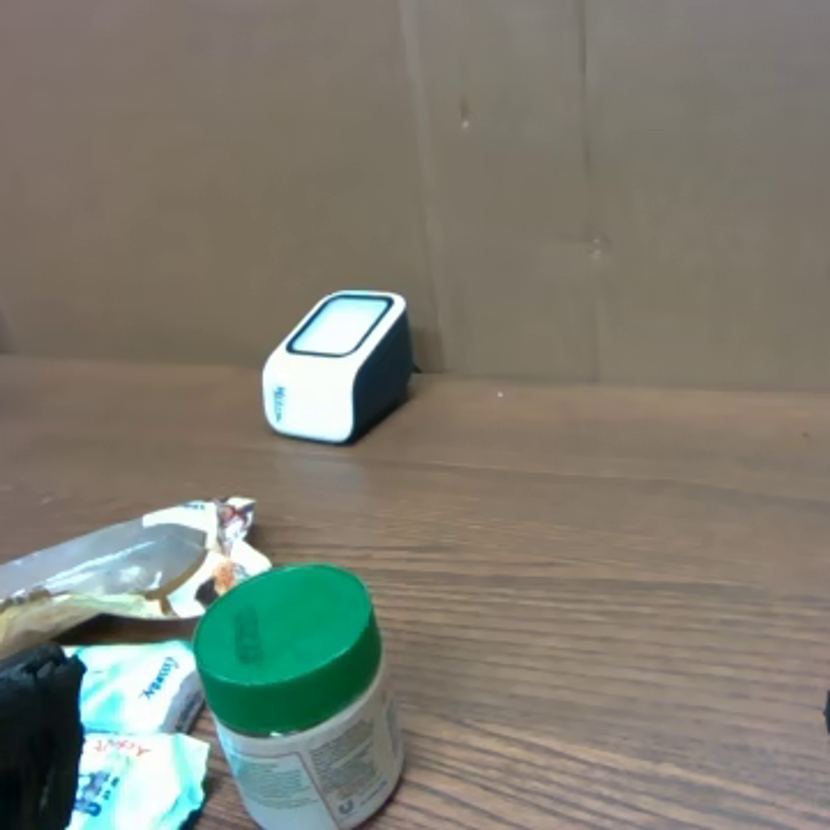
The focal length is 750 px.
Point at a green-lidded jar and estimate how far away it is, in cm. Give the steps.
Location: (287, 642)
Edges: (217, 725), (385, 677)
Apparent size = √((385 - 217)² + (725 - 677)²) = 175 px
Actual size ≈ 6.0 cm
Depth = focal length · actual size / apparent size = 750 · 6.0 / 175 = 25.7 cm
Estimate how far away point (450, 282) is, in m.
0.67
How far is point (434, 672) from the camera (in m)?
0.36
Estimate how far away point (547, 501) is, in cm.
48.5
